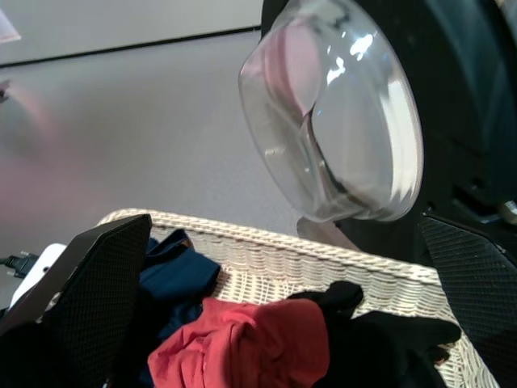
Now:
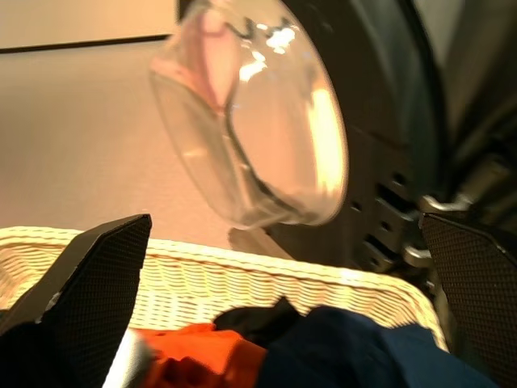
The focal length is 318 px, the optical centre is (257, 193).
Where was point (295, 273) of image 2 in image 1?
[366, 265]
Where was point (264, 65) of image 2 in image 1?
[344, 70]
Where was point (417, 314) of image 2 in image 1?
hidden
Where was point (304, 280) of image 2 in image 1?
[375, 273]
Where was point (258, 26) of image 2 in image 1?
[340, 35]
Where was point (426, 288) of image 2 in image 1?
hidden
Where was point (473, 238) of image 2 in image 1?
on the gripper
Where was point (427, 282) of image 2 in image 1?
hidden
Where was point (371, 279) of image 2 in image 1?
hidden
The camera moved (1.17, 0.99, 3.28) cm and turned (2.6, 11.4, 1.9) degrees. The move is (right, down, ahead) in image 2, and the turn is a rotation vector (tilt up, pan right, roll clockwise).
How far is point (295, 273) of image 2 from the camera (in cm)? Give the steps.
Match in image 1: (366, 265)
Lens distortion: small
Without the rotation = (366, 265) rotated by (-2.6, -11.4, -1.9) degrees = (302, 274)
Parallax in x = 302 − 295 = 7 px, too small to triangulate
Depth ≈ 27.5 cm
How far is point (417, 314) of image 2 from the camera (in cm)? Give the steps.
Match in image 1: hidden, so can't triangulate
Depth ≈ 27.3 cm
